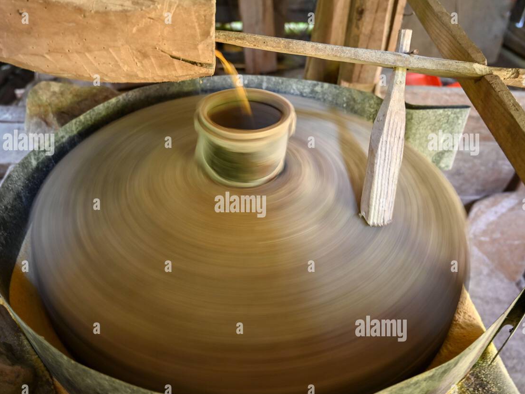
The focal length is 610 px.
- distance the wooden shaft at [385, 57] to the wooden scraper stick at [386, 146]: 0.151 m
- the wooden scraper stick measured width: 0.060 m
- the wooden scraper stick longest visible dimension: 0.350 m
